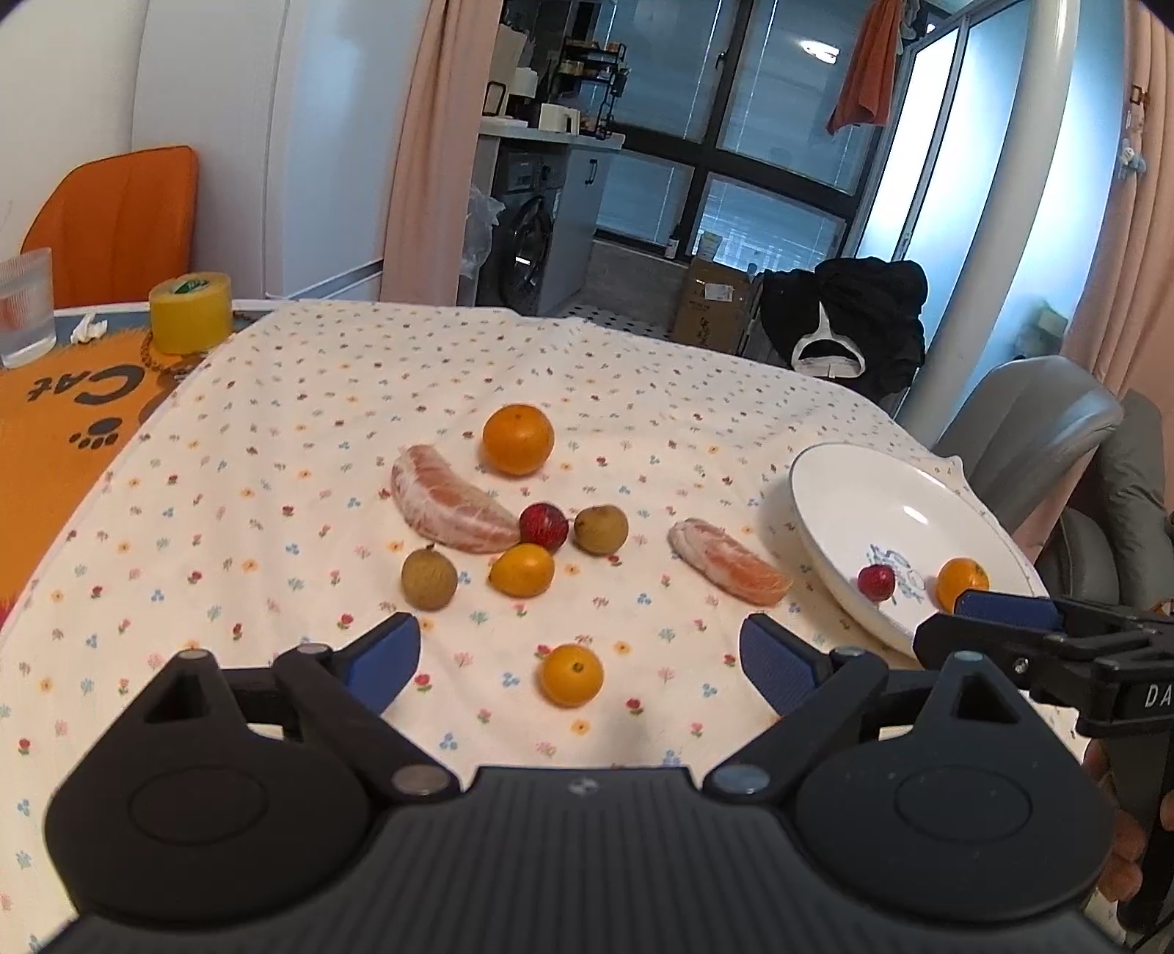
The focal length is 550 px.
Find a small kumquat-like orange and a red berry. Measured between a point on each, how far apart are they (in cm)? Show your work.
Small kumquat-like orange: at (522, 571), depth ≈ 24.6 cm
Red berry: at (544, 525), depth ≈ 27.0 cm
Difference in the image plane ≈ 2.1 cm
Depth difference = 27.0 - 24.6 = 2.4 cm
Total distance = √(difference in the image plane² + depth difference²) = √(2.1² + 2.4²) = 3.2 cm
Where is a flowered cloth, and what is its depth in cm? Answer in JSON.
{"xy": [309, 412], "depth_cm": 33.3}
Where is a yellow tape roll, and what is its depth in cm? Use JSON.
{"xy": [191, 310], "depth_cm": 35.0}
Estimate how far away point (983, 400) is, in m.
1.057
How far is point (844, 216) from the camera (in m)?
2.272
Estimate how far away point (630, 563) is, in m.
0.289
